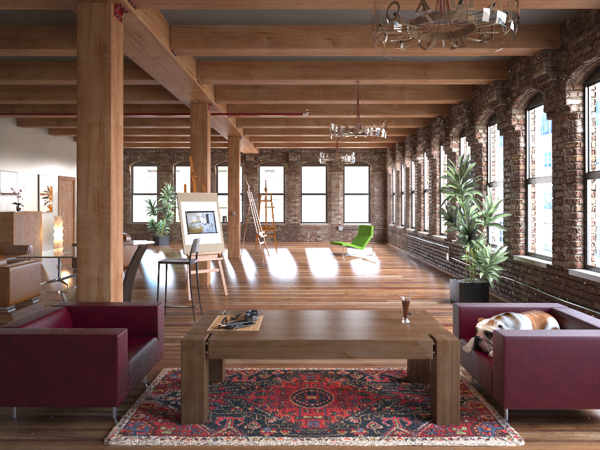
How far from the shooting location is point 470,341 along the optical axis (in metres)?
3.72

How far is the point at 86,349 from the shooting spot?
126 inches

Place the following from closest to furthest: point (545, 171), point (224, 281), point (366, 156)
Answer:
point (545, 171), point (224, 281), point (366, 156)

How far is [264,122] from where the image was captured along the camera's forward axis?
38.2 ft

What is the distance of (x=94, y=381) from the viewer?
3.19 m

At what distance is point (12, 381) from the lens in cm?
319

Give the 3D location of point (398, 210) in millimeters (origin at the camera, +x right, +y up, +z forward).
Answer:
(3022, -297, 15980)

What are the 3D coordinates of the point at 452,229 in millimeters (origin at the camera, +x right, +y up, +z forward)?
(2161, -402, 7350)

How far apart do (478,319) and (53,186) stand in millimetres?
12394

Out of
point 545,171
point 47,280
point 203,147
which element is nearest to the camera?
point 545,171

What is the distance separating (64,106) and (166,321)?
19.8 ft

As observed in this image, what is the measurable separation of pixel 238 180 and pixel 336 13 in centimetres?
805

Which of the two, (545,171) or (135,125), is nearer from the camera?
(545,171)

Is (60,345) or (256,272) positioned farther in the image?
(256,272)

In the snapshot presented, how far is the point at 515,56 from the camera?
22.9 ft

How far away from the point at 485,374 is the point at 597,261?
2.75 m

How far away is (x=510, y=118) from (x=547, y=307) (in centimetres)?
378

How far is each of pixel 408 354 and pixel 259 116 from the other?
25.2 feet

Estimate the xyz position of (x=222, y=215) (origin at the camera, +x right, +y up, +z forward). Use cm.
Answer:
(-269, -52, 1812)

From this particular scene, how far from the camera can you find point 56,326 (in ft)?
12.5

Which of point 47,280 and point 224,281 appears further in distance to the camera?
point 47,280

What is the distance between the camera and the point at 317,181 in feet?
59.5

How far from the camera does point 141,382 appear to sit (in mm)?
4071
